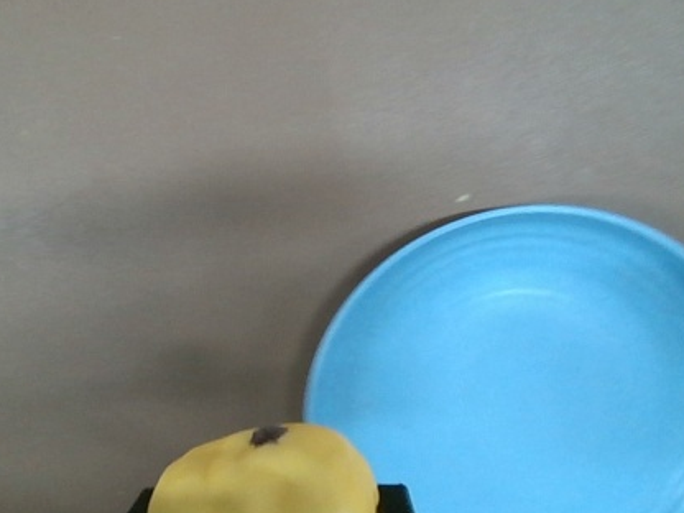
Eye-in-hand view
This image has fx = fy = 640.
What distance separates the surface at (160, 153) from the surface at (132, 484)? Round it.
It's about 17cm.
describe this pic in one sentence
A rounded yellow object with a dark spot on top is at the bottom edge between dark gripper tips, next to a light-blue plate on a plain grey-brown surface.
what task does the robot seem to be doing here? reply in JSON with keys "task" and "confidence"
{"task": "moving a held yellow object, possibly to put it on the plate", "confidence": "medium"}
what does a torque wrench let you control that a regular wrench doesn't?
How tight the fastener gets
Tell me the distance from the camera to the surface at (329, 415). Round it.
29cm.
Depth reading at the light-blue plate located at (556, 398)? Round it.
It's roughly 29cm from the lens.
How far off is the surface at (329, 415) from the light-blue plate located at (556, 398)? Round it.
I get 10cm.
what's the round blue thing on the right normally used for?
It's normally used for holding or serving food.
